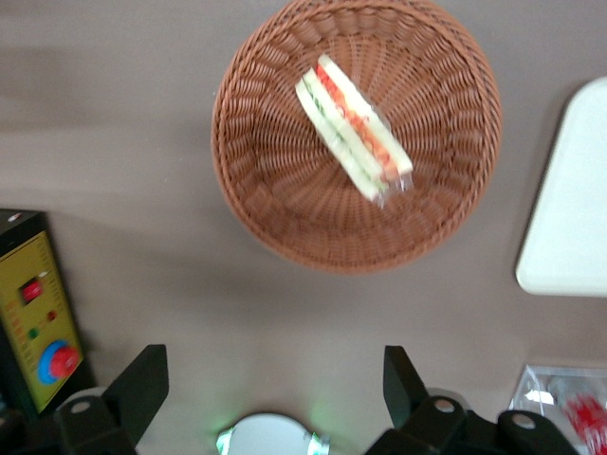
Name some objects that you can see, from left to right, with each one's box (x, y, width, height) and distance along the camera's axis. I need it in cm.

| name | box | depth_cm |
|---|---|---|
| yellow black control box | [0, 210, 94, 211] | 49.1 |
| brown wicker basket | [212, 0, 289, 273] | 38.4 |
| wrapped sandwich | [296, 55, 117, 151] | 32.7 |
| clear plastic container | [509, 365, 98, 90] | 56.4 |
| white tray | [516, 78, 91, 219] | 47.2 |

